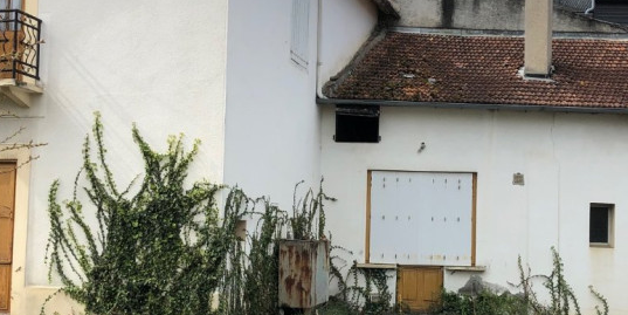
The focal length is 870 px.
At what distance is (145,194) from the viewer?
10823 mm

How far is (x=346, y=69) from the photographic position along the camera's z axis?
15567mm

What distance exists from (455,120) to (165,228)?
18.2 ft

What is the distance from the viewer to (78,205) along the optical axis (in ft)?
36.2

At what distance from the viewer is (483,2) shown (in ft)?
59.3

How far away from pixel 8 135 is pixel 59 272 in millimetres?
1931

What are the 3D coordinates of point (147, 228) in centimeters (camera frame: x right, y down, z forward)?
(-205, 88, 1078)

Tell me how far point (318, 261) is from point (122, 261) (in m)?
3.01

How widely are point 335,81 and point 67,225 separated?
5561 millimetres

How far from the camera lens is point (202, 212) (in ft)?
35.3

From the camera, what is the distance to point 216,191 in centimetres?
1076

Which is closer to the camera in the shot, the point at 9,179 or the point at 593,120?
the point at 9,179

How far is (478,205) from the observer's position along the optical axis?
1393 cm

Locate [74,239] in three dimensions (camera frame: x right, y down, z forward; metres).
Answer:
(-3.01, 1.03, 11.00)

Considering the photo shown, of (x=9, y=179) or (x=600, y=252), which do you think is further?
(x=600, y=252)

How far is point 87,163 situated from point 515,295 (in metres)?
6.93

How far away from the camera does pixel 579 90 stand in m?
14.3

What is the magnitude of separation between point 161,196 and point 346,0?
6.42m

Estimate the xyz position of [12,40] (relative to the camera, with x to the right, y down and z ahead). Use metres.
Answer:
(-3.81, -1.47, 11.23)

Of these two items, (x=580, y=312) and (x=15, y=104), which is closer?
(x=15, y=104)

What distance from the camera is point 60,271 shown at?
35.9 ft
